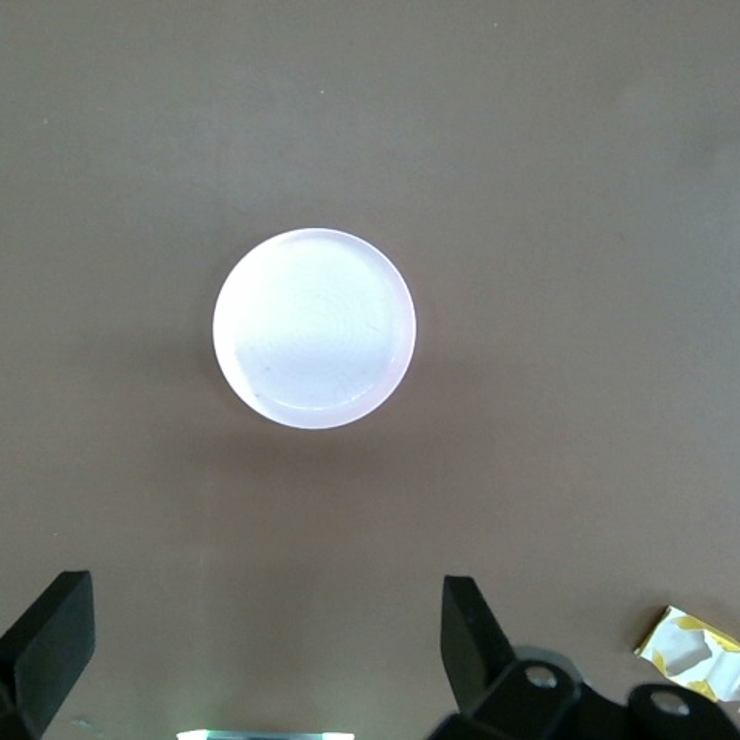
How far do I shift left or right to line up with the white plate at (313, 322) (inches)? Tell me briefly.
Roughly 0.6 inches to the right.
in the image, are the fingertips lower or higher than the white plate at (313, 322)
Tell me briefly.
The fingertips are lower in the image.
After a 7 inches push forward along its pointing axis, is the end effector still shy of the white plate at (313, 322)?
yes
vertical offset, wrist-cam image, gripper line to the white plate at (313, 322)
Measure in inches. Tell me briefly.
Approximately 2.4 inches up.
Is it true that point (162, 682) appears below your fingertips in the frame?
Yes.
